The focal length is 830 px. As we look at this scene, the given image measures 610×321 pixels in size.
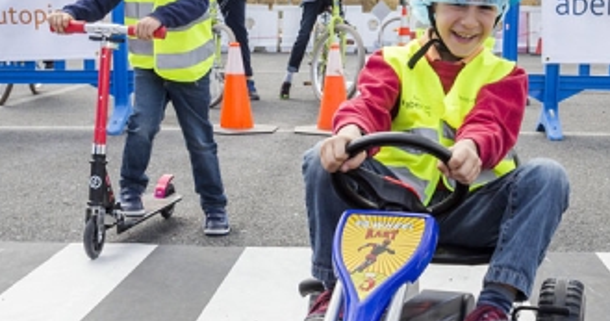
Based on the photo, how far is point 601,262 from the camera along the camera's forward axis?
11.9ft

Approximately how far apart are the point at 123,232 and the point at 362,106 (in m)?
2.21

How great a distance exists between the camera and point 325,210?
2367 mm

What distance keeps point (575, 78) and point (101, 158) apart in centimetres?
477

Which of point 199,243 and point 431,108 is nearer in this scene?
point 431,108

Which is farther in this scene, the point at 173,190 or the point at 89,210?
the point at 173,190

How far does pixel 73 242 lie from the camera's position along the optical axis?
417 centimetres

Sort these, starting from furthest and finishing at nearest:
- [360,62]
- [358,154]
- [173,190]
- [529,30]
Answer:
[529,30] → [360,62] → [173,190] → [358,154]

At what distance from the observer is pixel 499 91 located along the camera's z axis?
246cm

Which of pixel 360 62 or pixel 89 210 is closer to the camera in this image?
pixel 89 210

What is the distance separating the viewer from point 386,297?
192 centimetres

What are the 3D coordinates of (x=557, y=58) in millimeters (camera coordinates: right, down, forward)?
(2215, -893, 7083)

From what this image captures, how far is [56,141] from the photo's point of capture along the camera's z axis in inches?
270

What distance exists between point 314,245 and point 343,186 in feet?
0.96

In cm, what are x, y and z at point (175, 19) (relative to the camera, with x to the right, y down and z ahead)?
(-61, -67, 398)

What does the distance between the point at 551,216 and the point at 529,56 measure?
1545 centimetres

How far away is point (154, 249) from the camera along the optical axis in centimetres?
404

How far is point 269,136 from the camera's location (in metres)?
7.10

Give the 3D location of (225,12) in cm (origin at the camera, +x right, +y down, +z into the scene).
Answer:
(-87, -162, 910)

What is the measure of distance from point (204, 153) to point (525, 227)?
90.4 inches

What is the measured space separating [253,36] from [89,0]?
15.2m

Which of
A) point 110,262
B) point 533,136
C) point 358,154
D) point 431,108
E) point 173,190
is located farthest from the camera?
point 533,136

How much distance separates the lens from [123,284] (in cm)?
353
